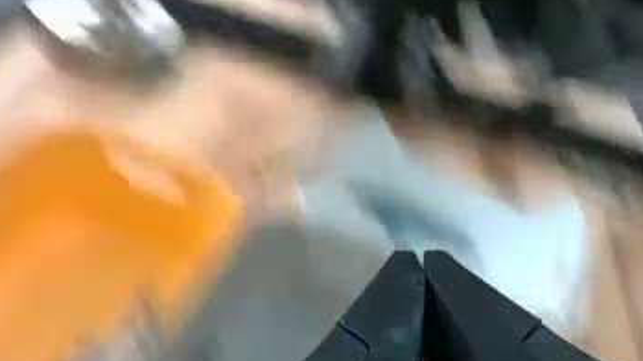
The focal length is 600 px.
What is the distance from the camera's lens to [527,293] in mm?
472

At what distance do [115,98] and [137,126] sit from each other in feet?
0.150

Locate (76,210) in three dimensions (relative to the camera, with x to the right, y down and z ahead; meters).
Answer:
(-0.167, 0.021, 0.423)

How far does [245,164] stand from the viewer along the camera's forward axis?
530 millimetres

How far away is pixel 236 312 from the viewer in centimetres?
40.0

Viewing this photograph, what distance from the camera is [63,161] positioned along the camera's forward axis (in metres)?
0.402

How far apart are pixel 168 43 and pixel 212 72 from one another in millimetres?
52

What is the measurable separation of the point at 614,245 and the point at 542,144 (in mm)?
159

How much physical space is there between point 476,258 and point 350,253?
16.7 centimetres

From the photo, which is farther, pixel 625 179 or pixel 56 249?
pixel 625 179

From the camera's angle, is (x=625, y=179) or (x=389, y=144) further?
(x=625, y=179)

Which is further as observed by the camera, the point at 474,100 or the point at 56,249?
the point at 474,100

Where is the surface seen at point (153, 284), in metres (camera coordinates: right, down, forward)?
(-0.110, 0.069, 0.404)

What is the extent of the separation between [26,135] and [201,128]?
0.625 feet

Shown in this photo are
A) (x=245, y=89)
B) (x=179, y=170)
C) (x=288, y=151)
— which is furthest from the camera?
(x=245, y=89)

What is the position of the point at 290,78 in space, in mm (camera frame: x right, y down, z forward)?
(-33, -112, 662)

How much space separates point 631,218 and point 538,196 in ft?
0.351

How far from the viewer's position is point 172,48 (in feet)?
2.143

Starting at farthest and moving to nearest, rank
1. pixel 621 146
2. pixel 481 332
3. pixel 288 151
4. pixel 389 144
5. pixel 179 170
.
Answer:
pixel 621 146, pixel 288 151, pixel 389 144, pixel 179 170, pixel 481 332

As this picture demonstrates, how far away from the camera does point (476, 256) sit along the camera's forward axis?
49.5 cm

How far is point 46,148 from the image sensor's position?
394 mm

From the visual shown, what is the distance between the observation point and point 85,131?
39.6 centimetres

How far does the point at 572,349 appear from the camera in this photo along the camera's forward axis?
6.7 cm
